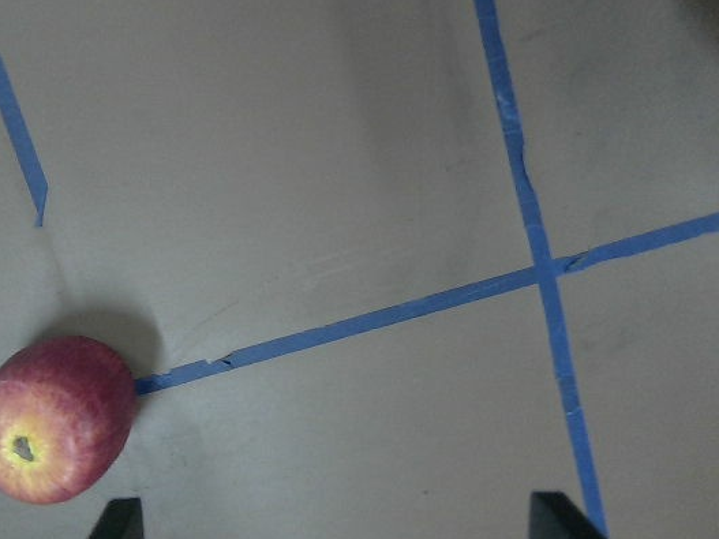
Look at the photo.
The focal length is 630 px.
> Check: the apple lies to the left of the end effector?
yes
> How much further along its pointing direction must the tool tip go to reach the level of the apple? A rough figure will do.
12 cm
